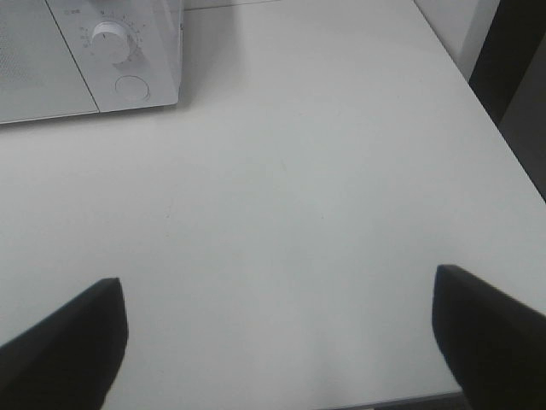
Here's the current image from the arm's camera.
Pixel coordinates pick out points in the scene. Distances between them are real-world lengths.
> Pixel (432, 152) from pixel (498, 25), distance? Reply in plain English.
7.4 inches or so.
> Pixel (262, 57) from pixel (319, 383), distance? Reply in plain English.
16.4 inches or so.
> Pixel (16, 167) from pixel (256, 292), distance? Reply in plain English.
12.1 inches or so.
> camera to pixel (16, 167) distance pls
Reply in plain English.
The camera is 18.7 inches from pixel (16, 167).
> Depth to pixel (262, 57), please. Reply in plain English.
22.9 inches, roughly.
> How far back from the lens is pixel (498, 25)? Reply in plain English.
Depth: 20.2 inches.
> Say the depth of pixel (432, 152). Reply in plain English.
The camera is 18.3 inches from pixel (432, 152).
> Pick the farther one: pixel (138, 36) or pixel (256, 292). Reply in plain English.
Pixel (138, 36) is deeper.
